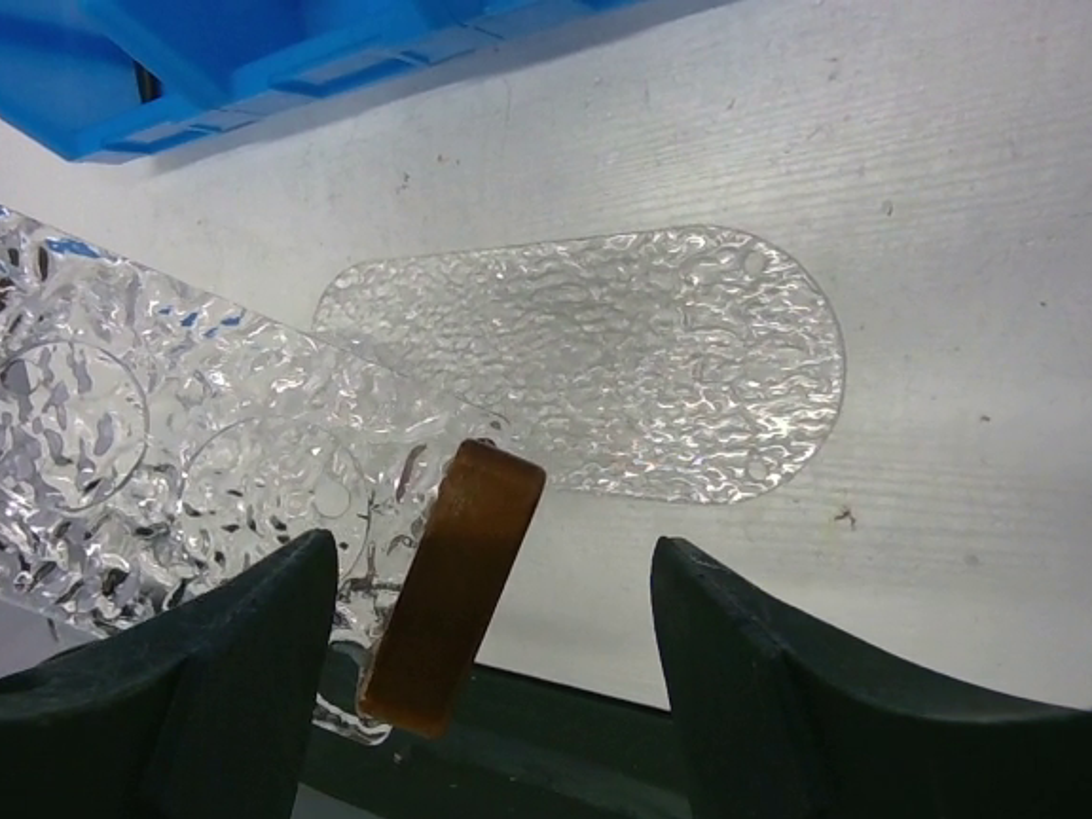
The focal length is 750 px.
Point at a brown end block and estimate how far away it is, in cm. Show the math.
Location: (491, 491)
Endpoints: (396, 724), (505, 453)
Size in pixels = √((505 − 396)² + (724 − 453)²) = 292 px
Real size ≈ 5.7 cm
Depth = focal length × real size ÷ size in pixels = 750 × 5.7 ÷ 292 = 14.6 cm
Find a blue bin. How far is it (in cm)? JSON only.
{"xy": [107, 80], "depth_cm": 45.6}
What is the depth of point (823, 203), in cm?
27.3
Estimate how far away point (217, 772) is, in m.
0.085
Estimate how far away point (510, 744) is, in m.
0.426
